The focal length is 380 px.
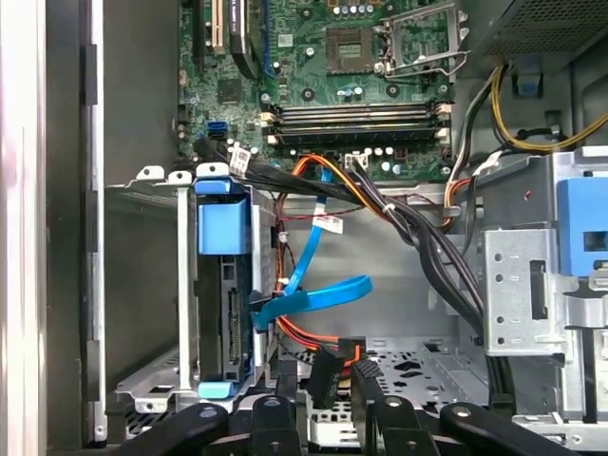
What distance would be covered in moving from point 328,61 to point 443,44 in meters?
0.101

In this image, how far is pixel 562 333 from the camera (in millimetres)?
178

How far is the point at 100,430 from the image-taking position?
189mm

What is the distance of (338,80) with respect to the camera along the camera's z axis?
335mm

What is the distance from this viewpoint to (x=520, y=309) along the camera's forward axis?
0.179 meters

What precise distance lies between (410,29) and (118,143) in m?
0.264

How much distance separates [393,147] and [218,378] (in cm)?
23.2

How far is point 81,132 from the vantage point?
0.189 metres

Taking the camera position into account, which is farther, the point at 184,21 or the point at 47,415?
the point at 184,21

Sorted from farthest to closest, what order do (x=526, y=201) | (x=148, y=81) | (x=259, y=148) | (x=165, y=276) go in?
(x=259, y=148) > (x=165, y=276) > (x=148, y=81) > (x=526, y=201)

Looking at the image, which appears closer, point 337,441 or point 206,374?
point 337,441

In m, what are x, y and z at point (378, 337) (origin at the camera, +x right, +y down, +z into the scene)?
(0.070, 0.096, 0.343)

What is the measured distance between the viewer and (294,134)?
1.020ft

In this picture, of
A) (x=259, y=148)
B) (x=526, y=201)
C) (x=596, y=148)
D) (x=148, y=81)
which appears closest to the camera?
(x=596, y=148)

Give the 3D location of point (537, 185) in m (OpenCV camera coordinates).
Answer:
(0.123, -0.024, 0.195)

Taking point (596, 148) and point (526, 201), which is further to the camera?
point (526, 201)

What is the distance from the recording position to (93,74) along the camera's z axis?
0.192 metres

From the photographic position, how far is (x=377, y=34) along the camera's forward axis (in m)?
0.332

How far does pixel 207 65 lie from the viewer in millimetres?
345

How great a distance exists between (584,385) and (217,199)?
0.669ft

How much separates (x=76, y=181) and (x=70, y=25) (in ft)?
0.261

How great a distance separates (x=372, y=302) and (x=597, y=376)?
184mm

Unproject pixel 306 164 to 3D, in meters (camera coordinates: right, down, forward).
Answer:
(0.004, -0.054, 0.304)
